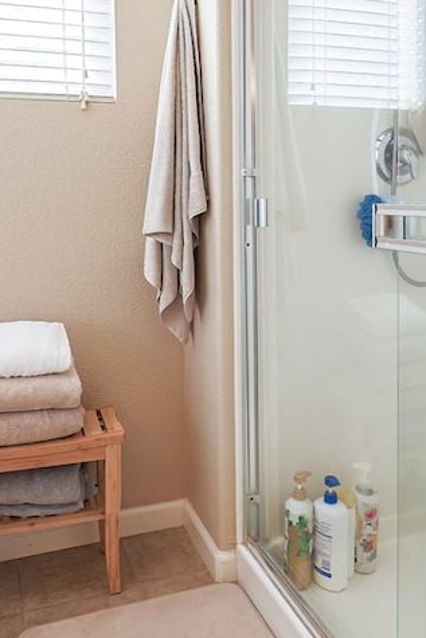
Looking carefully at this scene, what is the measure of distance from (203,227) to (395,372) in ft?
2.90

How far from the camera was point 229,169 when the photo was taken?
81.9 inches

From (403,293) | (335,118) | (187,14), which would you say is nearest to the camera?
(403,293)

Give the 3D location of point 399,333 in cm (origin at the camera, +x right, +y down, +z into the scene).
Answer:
(37, 3, 149)

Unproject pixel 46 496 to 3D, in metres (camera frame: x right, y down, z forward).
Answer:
(-0.44, 0.48, 2.10)

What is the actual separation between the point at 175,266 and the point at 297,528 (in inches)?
32.7

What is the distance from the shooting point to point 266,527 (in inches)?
83.7

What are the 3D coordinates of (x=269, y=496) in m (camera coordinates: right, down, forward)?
(0.16, 0.49, 2.12)

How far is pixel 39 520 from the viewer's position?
2117 mm

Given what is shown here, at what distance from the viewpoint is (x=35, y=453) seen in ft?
6.61

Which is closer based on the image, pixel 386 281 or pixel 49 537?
pixel 386 281

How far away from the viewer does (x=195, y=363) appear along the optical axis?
238cm

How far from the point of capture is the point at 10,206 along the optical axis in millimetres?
2274

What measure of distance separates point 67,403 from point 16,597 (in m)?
0.59

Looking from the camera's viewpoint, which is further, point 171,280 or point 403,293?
point 171,280

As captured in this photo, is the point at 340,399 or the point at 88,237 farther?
the point at 88,237

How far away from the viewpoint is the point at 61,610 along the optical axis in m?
2.10

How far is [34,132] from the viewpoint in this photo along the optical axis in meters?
2.27

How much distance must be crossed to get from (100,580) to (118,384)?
0.59 m

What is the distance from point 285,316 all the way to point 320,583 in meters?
0.67

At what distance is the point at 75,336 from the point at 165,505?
0.65 meters

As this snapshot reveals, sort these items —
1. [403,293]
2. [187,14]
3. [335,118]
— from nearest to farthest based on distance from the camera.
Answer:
[403,293], [335,118], [187,14]

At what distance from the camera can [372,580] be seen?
1.71 metres
